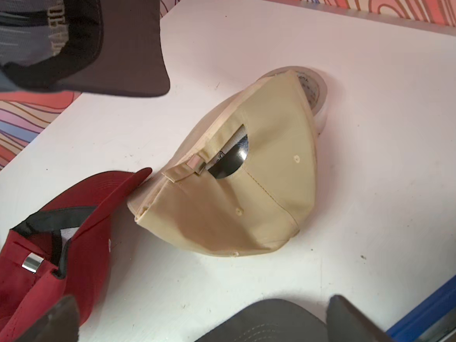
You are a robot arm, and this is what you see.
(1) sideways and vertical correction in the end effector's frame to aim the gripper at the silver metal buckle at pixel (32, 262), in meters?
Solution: In the gripper's frame, pointing the fingers straight at the silver metal buckle at pixel (32, 262) calls for a shift of 0.220 metres to the left and 0.167 metres down.
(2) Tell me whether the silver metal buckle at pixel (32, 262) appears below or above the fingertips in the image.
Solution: The silver metal buckle at pixel (32, 262) appears above the fingertips in the image.
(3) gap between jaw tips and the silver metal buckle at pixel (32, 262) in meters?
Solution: Measured at the fingertips, my distance to the silver metal buckle at pixel (32, 262) is 0.328 metres.
